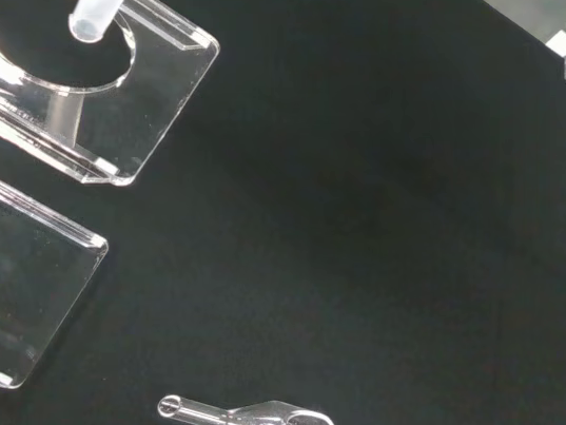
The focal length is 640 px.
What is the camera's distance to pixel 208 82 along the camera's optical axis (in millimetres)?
490

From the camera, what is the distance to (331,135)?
1.720 feet

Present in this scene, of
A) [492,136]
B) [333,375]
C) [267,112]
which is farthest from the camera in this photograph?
[492,136]

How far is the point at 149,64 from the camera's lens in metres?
0.215

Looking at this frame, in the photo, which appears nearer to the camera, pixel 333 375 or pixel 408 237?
pixel 333 375

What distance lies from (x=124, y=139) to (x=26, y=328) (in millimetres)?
187

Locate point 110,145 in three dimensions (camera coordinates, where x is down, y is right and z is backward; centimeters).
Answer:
(-2.0, -5.1, -19.3)

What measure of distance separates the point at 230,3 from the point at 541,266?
0.353 meters

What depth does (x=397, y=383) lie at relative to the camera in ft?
1.427

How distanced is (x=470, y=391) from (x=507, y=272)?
126mm

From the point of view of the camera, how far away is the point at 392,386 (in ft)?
1.417

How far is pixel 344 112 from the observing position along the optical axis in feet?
1.792

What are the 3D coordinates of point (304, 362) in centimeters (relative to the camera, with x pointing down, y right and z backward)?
(9.5, 1.3, -40.9)

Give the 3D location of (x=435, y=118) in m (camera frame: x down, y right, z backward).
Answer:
(-0.089, 0.144, -0.604)

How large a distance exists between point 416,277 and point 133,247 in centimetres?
21.8

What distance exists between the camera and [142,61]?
0.704 ft

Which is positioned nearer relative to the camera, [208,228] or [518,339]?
[208,228]

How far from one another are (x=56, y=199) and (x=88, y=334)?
8.4 cm

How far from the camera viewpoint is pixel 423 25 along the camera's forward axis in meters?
0.674

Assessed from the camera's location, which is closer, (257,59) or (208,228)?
(208,228)

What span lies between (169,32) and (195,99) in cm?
25.1

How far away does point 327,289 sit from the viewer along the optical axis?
0.445 metres

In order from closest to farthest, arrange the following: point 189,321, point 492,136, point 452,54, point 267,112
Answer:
point 189,321, point 267,112, point 492,136, point 452,54
